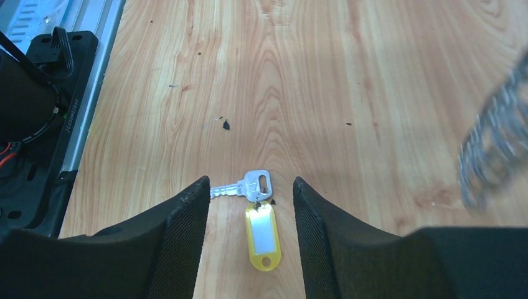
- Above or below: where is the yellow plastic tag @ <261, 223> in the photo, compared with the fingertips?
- below
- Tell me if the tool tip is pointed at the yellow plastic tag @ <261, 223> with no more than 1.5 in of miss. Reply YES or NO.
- NO
